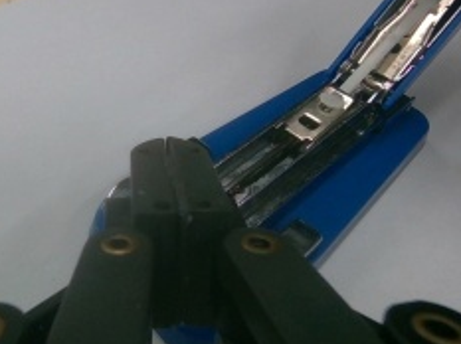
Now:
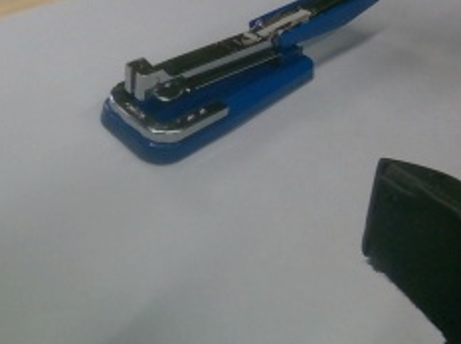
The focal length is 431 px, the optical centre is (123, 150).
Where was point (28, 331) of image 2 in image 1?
out of view
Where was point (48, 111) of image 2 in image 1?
[0, 225]
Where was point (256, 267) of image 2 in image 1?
out of view
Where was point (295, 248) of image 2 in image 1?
out of view
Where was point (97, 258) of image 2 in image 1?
out of view
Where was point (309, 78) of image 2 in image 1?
[420, 146]
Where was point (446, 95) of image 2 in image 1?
out of view
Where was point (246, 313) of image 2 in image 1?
out of view
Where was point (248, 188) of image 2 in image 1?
out of view
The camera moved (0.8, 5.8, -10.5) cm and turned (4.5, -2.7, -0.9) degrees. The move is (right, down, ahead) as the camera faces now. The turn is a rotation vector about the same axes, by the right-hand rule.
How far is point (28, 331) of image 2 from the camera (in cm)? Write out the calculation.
Same point in image 1: out of view, so can't triangulate
Depth by eye ~ 15.3 cm
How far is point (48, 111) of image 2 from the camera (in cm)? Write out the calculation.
Same point in image 1: (0, 225)
Lens distortion: small
Without the rotation = (0, 225) rotated by (-4.5, 2.7, 0.9) degrees = (18, 257)
Parallax in y = 257 - 111 = 146 px
Pixels from centre = 257 - 150 = 107 px
Depth = (focal length * move down - pixels from centre * move ahead) / parallax = (431 * 5.8 - 107 * (-10.5)) / 146 = (2499.8 - (-1123.5)) / 146 = 3623.3 / 146 = 24.8 cm
